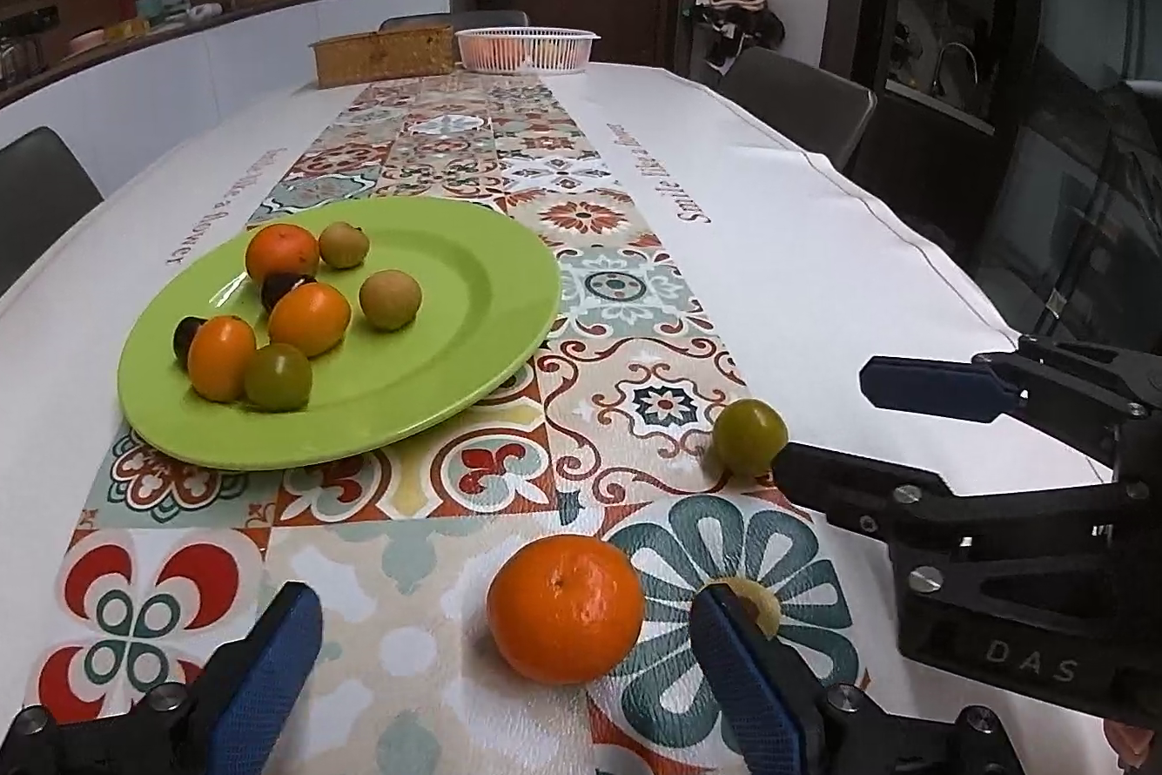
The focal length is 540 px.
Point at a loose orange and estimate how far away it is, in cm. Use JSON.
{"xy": [565, 607], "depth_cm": 12.0}
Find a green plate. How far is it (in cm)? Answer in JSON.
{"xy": [479, 289], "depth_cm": 24.9}
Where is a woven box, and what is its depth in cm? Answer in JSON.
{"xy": [382, 57], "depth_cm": 75.3}
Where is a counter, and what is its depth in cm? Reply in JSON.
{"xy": [122, 90], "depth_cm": 91.4}
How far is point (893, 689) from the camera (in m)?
0.125
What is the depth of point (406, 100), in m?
0.626
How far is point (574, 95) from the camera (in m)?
0.627
